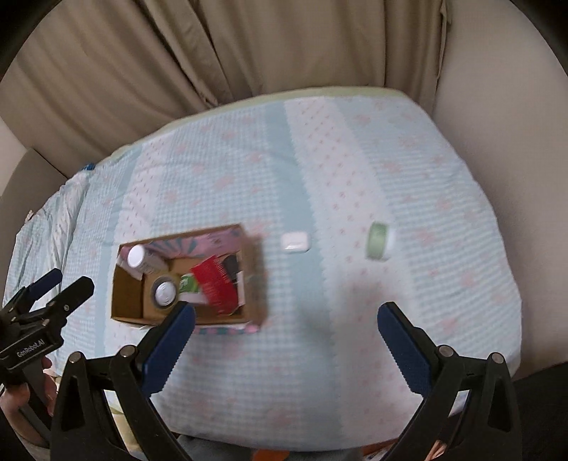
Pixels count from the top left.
Q: How far away from the viewer does the spot at 205,404 sit?
A: About 12.6 in
Q: Depth to the spot at 169,383, please.
A: About 13.6 in
Q: Between the spot at 353,304 and the spot at 435,149, which is at greater depth?
A: The spot at 435,149
Q: I'd like to know which is nearer the camera: the spot at 426,185 or the spot at 324,341.
A: The spot at 324,341
Q: Give the depth of the spot at 197,408 relative to the camera.
A: About 12.5 in
